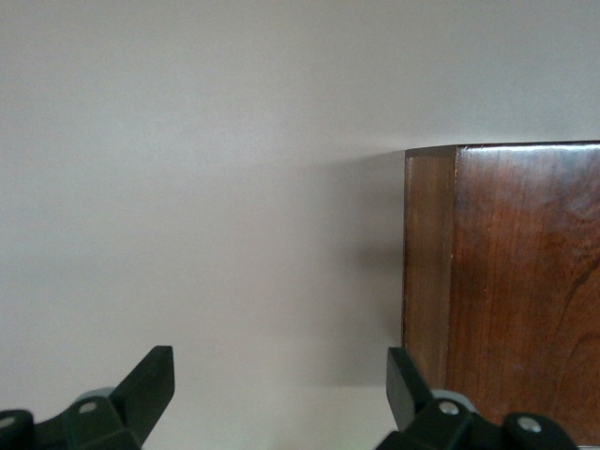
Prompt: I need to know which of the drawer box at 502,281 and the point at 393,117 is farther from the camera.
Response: I'd go with the point at 393,117.

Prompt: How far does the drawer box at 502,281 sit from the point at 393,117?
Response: Straight line: 11.7 in.

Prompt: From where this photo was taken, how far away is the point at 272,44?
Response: The depth is 21.5 in.

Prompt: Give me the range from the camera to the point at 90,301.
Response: 24.9 in or so.

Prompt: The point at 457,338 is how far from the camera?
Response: Its depth is about 15.5 in.

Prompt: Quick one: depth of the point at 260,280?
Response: I'd say 24.2 in.

